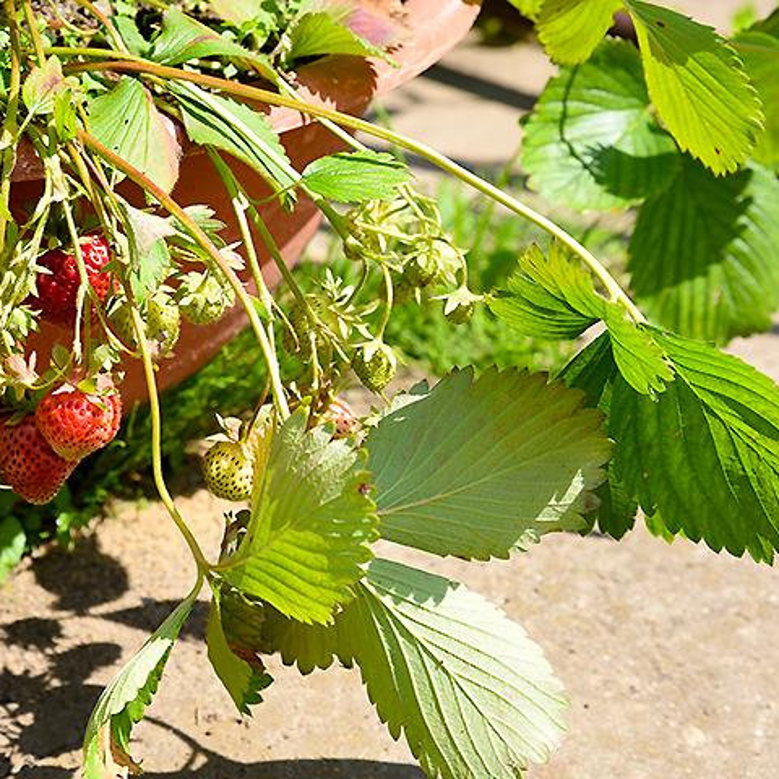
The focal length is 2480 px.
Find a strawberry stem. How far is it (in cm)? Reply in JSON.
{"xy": [374, 132], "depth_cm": 80.0}
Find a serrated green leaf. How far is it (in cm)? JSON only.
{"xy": [486, 463], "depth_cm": 78.3}
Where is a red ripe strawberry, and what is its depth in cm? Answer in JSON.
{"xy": [28, 461], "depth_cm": 76.3}
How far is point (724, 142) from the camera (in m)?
0.869
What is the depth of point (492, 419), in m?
0.784
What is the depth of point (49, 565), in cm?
96.6
